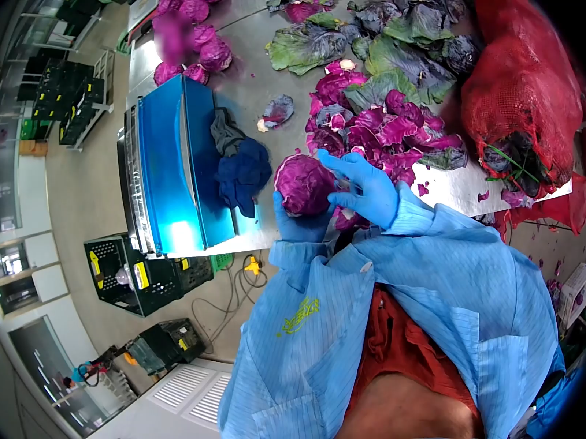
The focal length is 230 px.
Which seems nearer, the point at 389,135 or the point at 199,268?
the point at 389,135

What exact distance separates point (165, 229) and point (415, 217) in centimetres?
57.1

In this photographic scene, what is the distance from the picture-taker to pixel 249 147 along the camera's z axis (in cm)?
55.4

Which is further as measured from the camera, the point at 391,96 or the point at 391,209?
the point at 391,96

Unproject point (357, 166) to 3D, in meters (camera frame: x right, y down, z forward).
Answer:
(0.095, -0.077, 0.314)

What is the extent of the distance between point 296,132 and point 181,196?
1.115 feet

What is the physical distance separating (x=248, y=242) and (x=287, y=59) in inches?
21.66

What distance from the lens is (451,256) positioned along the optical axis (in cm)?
22.0

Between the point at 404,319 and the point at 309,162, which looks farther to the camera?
the point at 309,162

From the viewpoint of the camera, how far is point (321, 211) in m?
0.426

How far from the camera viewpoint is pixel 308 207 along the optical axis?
1.281ft

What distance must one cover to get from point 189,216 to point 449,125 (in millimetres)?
699

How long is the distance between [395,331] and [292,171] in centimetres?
29.1

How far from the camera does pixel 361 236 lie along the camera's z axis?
41.8cm

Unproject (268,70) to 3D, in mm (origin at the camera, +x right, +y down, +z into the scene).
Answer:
(-61, -439, 556)

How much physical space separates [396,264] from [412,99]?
1.462 ft

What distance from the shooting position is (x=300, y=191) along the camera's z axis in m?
0.370

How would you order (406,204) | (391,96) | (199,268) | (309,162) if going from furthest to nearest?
(199,268) → (391,96) → (309,162) → (406,204)

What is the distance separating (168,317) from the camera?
1.792 metres

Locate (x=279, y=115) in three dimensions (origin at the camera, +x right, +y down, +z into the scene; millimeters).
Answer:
(-33, -284, 570)

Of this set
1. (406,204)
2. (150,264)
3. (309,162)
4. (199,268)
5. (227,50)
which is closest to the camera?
(406,204)

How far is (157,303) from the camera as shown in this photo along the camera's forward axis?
837 millimetres

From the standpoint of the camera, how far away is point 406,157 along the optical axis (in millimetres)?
469
